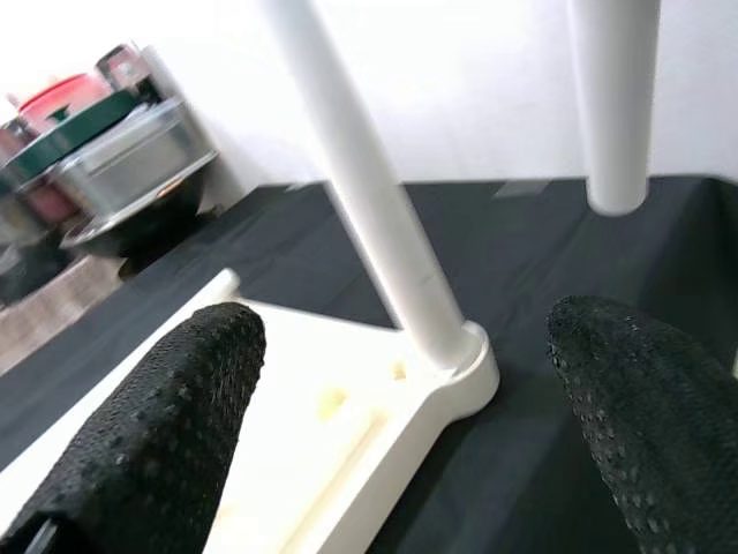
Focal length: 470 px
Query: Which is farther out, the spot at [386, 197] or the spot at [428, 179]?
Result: spot at [428, 179]
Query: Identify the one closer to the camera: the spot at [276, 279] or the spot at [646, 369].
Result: spot at [646, 369]
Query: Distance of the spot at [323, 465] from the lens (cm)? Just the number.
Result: 26.3
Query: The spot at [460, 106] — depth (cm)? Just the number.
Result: 49.6
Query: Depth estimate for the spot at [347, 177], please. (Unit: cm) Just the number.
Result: 20.4
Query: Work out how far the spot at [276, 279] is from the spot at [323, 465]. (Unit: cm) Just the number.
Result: 31.9
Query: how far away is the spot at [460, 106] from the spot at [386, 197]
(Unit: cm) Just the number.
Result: 32.5
